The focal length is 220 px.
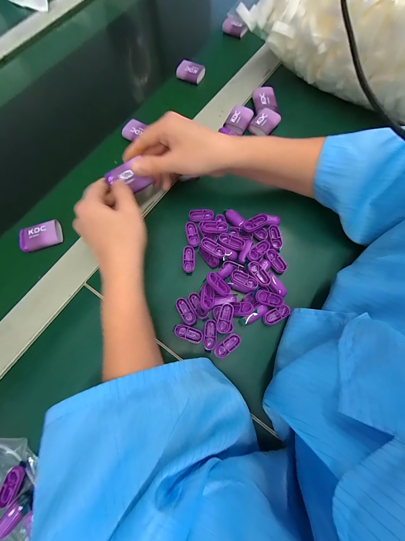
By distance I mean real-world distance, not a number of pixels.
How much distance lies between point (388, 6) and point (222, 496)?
483mm

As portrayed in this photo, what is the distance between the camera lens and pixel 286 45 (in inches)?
12.48

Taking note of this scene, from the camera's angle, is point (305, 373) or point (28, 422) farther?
point (28, 422)

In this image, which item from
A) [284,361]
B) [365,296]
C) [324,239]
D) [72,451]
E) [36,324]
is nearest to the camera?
[72,451]

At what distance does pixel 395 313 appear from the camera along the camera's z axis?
0.602 ft

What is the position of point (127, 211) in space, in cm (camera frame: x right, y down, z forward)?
(-7.6, -6.0, 22.4)

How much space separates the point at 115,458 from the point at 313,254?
316 mm

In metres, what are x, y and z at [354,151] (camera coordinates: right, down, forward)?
(0.160, -0.125, 0.234)

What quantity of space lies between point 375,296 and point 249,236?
14.9cm

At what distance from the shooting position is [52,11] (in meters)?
0.466

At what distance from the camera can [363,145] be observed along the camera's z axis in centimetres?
23.5

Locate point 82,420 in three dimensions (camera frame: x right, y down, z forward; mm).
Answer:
(-92, 114, 170)

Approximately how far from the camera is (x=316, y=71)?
337 millimetres

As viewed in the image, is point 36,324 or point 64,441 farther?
point 36,324

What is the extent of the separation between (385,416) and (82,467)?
0.650 feet

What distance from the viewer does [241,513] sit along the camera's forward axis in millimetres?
133

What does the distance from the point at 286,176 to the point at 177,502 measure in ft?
1.003

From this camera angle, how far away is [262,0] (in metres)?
0.309

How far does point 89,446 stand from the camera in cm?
16.0

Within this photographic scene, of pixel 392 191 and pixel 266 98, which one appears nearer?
pixel 392 191

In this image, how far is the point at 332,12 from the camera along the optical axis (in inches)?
10.68

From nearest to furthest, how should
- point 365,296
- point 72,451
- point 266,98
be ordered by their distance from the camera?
point 72,451, point 365,296, point 266,98

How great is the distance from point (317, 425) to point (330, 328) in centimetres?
9.9
